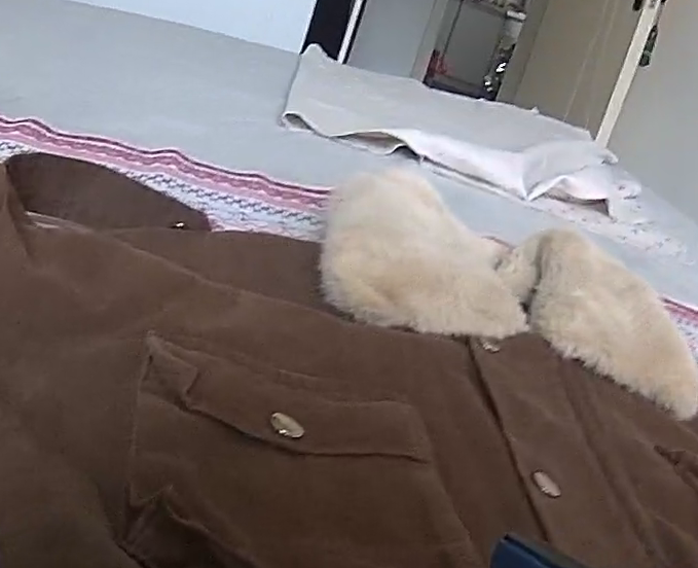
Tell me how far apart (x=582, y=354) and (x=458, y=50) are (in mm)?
4071

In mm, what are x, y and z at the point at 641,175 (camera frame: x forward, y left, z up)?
(2086, -849, 323)

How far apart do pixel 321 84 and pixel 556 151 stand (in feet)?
1.15

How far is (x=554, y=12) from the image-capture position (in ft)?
8.42

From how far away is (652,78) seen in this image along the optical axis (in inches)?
81.91

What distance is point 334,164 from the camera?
2.417 ft

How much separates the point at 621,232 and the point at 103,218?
0.71 metres

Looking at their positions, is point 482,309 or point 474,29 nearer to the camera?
point 482,309

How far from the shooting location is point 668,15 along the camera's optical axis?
6.663 feet

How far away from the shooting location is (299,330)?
36.5 centimetres

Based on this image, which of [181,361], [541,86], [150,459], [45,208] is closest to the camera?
[150,459]

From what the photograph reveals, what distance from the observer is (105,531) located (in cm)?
20.2

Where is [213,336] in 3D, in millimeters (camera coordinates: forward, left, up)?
(332, 59, -23)

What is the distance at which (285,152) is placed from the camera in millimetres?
726

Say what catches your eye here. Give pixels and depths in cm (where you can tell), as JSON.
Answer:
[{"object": "cream fleece collar", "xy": [464, 280], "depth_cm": 41.9}, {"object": "brown jacket", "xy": [258, 487], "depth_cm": 25.8}, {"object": "white cloth", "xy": [444, 138]}]

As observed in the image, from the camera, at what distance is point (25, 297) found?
11.32 inches

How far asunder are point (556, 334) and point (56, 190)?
28.8cm

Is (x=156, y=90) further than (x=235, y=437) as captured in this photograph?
Yes
